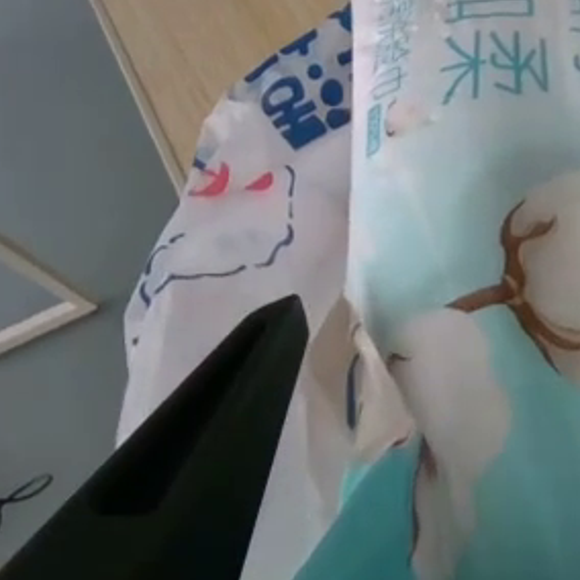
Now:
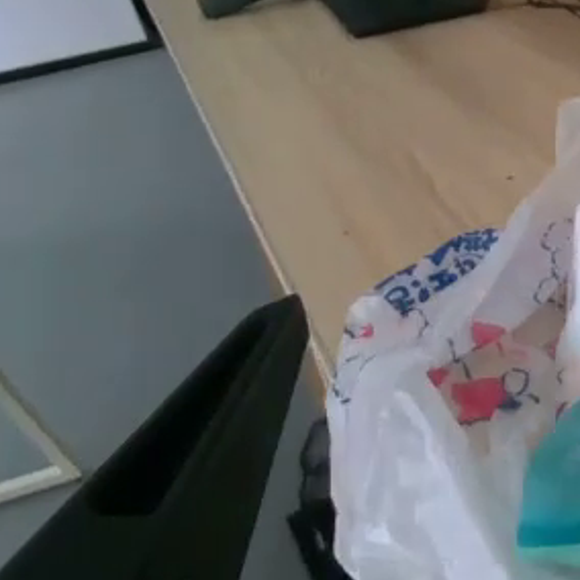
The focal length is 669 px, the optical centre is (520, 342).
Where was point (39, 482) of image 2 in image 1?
[55, 320]
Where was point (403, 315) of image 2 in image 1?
[293, 142]
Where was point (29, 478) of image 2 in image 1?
[45, 316]
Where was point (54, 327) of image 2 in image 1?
[27, 149]
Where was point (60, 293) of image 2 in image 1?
[24, 107]
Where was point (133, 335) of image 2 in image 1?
[113, 150]
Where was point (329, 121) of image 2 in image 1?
out of view
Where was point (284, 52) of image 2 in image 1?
out of view
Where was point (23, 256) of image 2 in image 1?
out of view
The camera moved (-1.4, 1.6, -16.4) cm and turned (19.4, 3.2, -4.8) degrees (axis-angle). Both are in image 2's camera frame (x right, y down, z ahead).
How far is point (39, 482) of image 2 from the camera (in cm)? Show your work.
In image 1: (55, 320)
Lens distortion: small
Without the rotation = (55, 320) rotated by (-19.4, -3.2, 4.8) degrees = (-28, 512)
Parallax in x = -28 - 39 = -67 px
Pixels from centre = -28 - 520 = -548 px
Depth = (focal length × move right - pixels from centre × move ahead) / parallax = (669 × (-1.4) - (-548) × (-16.4)) / (-67) = (-936.6 - 8987.2) / (-67) = -9923.8 / (-67) = 148.1 cm
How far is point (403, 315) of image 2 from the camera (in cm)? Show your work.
In image 1: (293, 142)
Lens distortion: small
Without the rotation = (293, 142) rotated by (-19.4, -3.2, 4.8) degrees = (270, 353)
Parallax in x = 270 - 403 = -133 px
Pixels from centre = 270 - 520 = -250 px
Depth = (focal length × move right - pixels from centre × move ahead) / parallax = (669 × (-1.4) - (-250) × (-16.4)) / (-133) = (-936.6 - 4100) / (-133) = -5036.6 / (-133) = 37.9 cm
